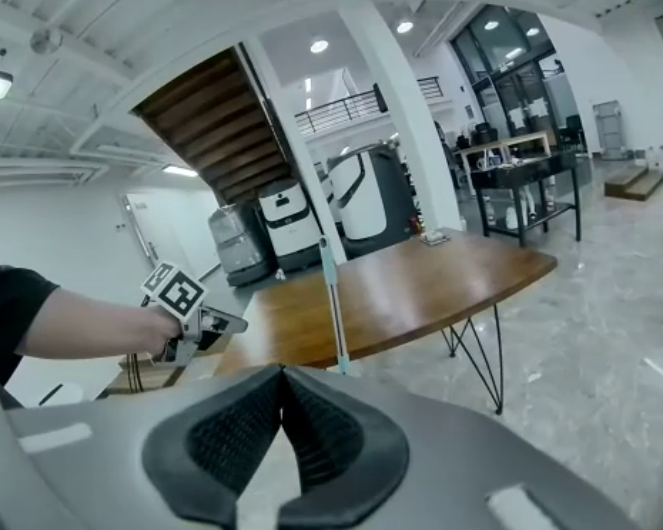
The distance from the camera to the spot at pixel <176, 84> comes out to 1.4 meters.
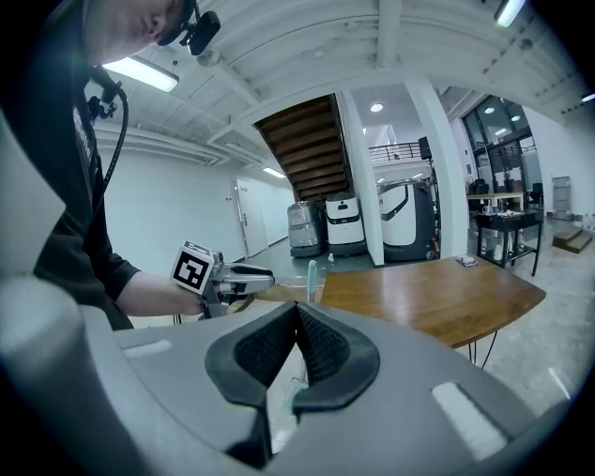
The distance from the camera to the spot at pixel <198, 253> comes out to 0.2 meters.
